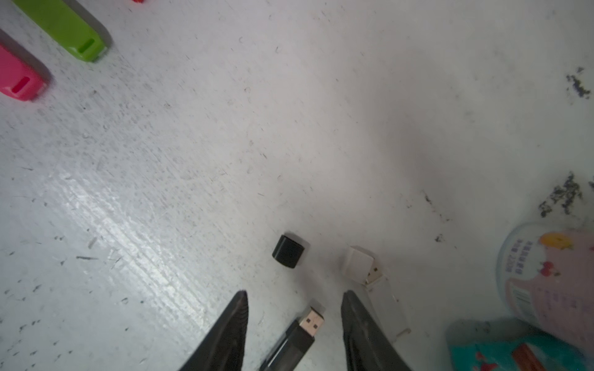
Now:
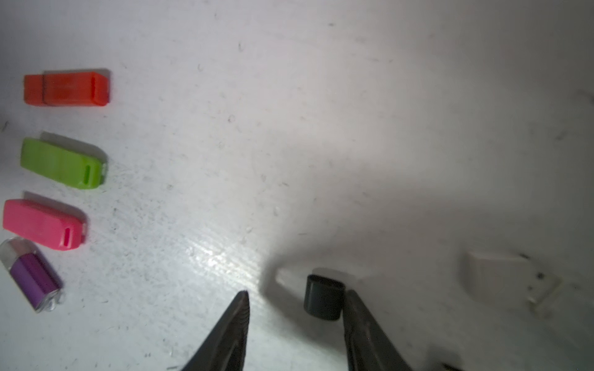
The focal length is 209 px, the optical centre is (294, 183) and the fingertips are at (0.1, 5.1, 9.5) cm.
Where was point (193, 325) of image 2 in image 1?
[131, 226]
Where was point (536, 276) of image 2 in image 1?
[374, 269]
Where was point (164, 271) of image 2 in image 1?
[123, 170]
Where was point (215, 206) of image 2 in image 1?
[202, 142]
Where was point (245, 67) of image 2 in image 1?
[273, 65]
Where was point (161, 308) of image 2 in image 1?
[101, 200]
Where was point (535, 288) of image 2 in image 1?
[371, 275]
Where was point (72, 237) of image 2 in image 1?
[27, 89]
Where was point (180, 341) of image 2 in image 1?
[108, 237]
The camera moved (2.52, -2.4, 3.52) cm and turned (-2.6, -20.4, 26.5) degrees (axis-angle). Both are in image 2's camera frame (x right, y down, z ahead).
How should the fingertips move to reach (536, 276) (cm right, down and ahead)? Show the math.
In image 1: (374, 269)
Lens distortion: small
With the camera's turn undone = (374, 269) rotated by (2.6, 20.4, -26.5) degrees = (513, 205)
Disparity in y = 205 − 276 = -71 px
Pixels from centre = 205 − 183 = 22 px
Depth = (focal length × move down − pixels from centre × move ahead) / disparity = (209 × (-2.4) − 22 × 3.52) / (-71) = (-501.6 − 77.44) / (-71) = -579.04 / (-71) = 8.2 cm
Right of the camera ≈ 9.6 cm
Down from the camera ≈ 3.4 cm
Offset = (right, down, depth) − fingertips = (9.6, 3.4, 8.2) − (0.1, 5.1, 9.5) = (9.5, -1.7, -1.3) cm
Between the fingers? no
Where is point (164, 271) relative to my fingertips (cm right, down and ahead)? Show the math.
In image 1: (123, 170)
Lens distortion: small
With the camera's turn undone = (123, 170) rotated by (2.6, 20.4, -26.5) degrees = (228, 212)
Disparity in x = 228 − 164 = 64 px
Pixels from centre = 228 − 294 = -66 px
Depth = (focal length × move right − pixels from centre × move ahead) / disparity = (209 × 2.52 − (-66) × 3.52) / 64 = (526.68 − (-232.32)) / 64 = 759 / 64 = 11.9 cm
Right of the camera ≈ -7.5 cm
Down from the camera ≈ 4.7 cm
Offset = (right, down, depth) − fingertips = (-7.5, 4.7, 11.9) − (0.1, 5.1, 9.5) = (-7.6, -0.4, 2.4) cm
Between the fingers? no
